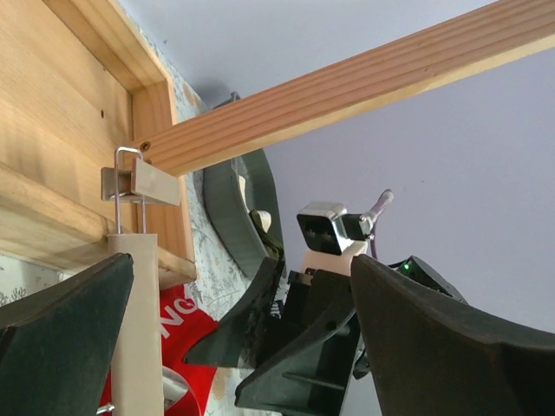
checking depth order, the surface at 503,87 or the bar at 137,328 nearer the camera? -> bar at 137,328
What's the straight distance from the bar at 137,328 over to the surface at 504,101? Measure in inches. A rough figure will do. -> 35
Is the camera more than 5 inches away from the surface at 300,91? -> Yes
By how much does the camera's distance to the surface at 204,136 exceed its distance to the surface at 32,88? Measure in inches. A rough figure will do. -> 3
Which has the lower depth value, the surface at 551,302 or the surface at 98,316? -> surface at 98,316
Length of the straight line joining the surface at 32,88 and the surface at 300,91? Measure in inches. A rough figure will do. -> 8
